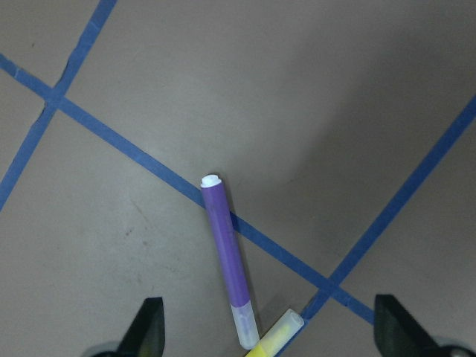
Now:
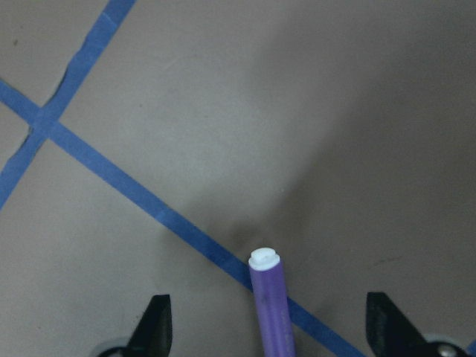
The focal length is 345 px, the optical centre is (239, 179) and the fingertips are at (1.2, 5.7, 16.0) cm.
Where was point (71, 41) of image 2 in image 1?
[69, 42]
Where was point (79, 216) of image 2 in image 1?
[81, 163]
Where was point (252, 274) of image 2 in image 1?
[203, 191]
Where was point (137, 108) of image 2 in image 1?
[117, 84]
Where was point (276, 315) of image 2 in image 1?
[222, 219]
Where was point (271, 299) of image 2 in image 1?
[218, 208]
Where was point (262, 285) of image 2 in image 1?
[211, 197]
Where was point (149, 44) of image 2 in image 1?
[121, 40]
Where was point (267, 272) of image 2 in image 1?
[212, 189]
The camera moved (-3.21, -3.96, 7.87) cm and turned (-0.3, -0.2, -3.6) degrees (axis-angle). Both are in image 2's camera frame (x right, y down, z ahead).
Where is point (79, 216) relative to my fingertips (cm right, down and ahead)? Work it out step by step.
Same point in image 1: (81, 163)
Lens distortion: small
With the camera's turn undone = (81, 163) rotated by (0.3, 0.2, 3.6) degrees = (84, 151)
Disparity in y = 151 - 216 = -65 px
Pixels from centre = 151 - 179 = -28 px
Depth = (focal length × move down - pixels from centre × move ahead) / disparity = (345 × (-3.96) - (-28) × 7.87) / (-65) = (-1366.2 - (-220.36)) / (-65) = -1145.84 / (-65) = 17.6 cm
Right of the camera = (x - centre x) × depth / focal length = (79 - 239) × 17.6 / 345 = -8.2 cm
Down from the camera = (y - centre y) × depth / focal length = (216 - 179) × 17.6 / 345 = 1.9 cm
Offset = (right, down, depth) - fingertips = (-8.2, 1.9, 17.6) - (1.2, 5.7, 16.0) = (-9.4, -3.8, 1.6) cm
Between the fingers? no
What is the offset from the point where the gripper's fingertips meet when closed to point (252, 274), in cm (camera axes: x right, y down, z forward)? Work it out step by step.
Same point in image 1: (203, 191)
Lens distortion: small
With the camera's turn undone = (203, 191) rotated by (0.3, 0.2, 3.6) degrees = (204, 187)
Disparity in y = 187 - 274 = -87 px
Pixels from centre = 187 - 179 = 8 px
Depth = (focal length × move down - pixels from centre × move ahead) / disparity = (345 × (-3.96) - 8 × 7.87) / (-87) = (-1366.2 - 62.96) / (-87) = -1429.16 / (-87) = 16.4 cm
Right of the camera = (x - centre x) × depth / focal length = (252 - 239) × 16.4 / 345 = 0.6 cm
Down from the camera = (y - centre y) × depth / focal length = (274 - 179) × 16.4 / 345 = 4.5 cm
Offset = (right, down, depth) - fingertips = (0.6, 4.5, 16.4) - (1.2, 5.7, 16.0) = (-0.6, -1.2, 0.4) cm
Between the fingers? maybe
